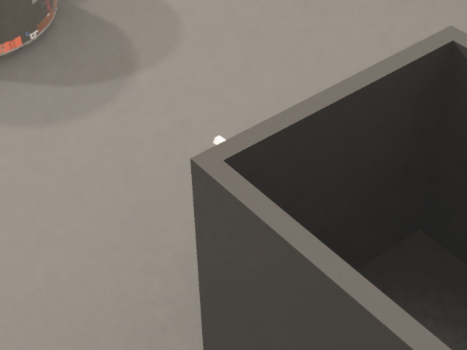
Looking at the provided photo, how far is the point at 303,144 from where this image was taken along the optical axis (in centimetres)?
23.1

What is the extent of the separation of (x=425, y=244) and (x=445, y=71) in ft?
0.220

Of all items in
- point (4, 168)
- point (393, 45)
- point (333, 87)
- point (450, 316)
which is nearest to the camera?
point (333, 87)

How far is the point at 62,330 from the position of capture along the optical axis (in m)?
0.276

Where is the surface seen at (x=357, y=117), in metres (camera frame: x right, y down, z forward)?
(0.034, -0.016, 0.240)

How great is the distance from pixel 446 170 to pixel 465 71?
3.8cm

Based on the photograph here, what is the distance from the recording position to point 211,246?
0.227 meters

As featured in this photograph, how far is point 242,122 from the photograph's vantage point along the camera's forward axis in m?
0.353

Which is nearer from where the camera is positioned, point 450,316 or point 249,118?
point 450,316

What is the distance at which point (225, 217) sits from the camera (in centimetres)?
21.2

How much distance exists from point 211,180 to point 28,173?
14.2cm

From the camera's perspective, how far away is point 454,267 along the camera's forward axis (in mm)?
288

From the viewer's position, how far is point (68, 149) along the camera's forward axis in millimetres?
342

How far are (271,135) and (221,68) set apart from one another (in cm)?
16.7

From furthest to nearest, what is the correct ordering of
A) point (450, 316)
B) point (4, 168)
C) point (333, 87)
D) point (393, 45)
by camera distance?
point (393, 45) > point (4, 168) > point (450, 316) > point (333, 87)

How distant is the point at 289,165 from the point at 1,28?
19.6 centimetres

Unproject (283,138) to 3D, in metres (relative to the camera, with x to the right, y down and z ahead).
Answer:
(0.013, -0.009, 0.224)

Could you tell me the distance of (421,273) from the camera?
0.287 metres

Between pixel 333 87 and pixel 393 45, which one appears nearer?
pixel 333 87

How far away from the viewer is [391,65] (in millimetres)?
241

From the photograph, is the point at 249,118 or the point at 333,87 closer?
the point at 333,87

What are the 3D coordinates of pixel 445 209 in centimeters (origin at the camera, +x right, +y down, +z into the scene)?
(6.9, 1.1, 28.6)

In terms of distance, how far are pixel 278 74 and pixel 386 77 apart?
5.56 inches
